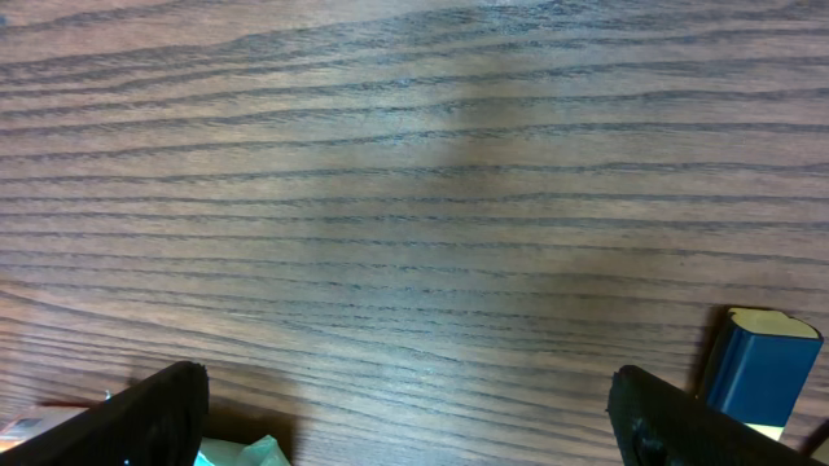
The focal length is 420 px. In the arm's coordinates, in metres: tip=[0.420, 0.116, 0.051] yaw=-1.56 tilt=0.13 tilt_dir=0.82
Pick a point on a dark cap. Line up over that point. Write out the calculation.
Dark cap: at (764, 369)
Going straight down, the gripper lands at: (426, 278)
Offset right in the image ≈ 0.104 m
Offset up in the image ≈ -0.017 m
Image right, in the arm's axes = (cos(yaw), sin(yaw)) = (cos(-1.56), sin(-1.56)) = (0.011, -1.000)
Image up, in the arm's axes = (-sin(yaw), cos(yaw)) = (1.000, 0.011)
Move = offset right × image right + offset up × image up = 0.104 × (0.011, -1.000) + (-0.017) × (1.000, 0.011) = (-0.016, -0.104) m
New position = tip + move = (0.420, 0.116) + (-0.016, -0.104) = (0.404, 0.012) m
Distance to move = √((-0.016)² + (-0.104)²) = 0.105 m
Lined up before the move (within 0.02 m)? 0.105 ≥ 0.02, so no
